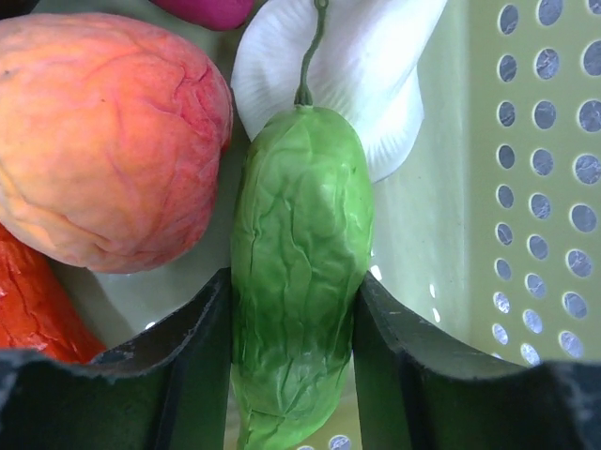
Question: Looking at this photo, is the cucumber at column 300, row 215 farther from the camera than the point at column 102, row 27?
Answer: yes

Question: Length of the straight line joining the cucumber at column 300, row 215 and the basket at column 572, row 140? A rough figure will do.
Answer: Looks like 8cm.

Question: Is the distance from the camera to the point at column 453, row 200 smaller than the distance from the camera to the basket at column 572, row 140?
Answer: no

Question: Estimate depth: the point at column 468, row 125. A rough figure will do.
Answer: 16cm from the camera.

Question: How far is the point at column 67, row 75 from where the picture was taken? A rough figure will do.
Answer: The depth is 7cm.

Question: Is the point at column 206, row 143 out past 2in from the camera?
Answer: yes

